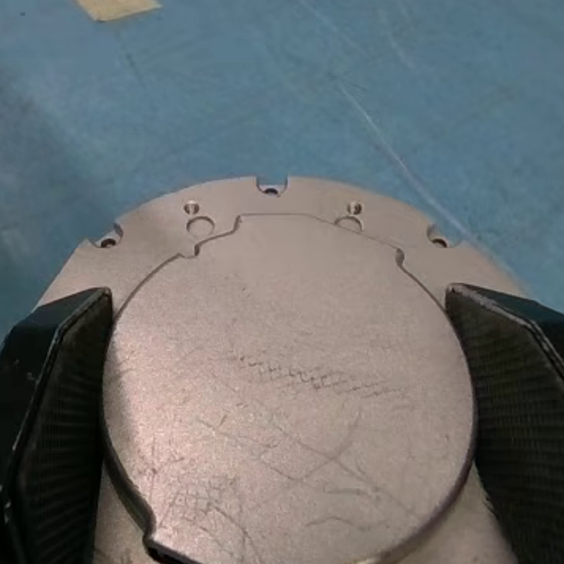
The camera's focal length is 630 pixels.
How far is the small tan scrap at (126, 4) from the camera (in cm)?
22.3
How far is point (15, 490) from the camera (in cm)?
6.2
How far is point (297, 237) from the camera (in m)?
0.106
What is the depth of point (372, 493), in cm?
7.8
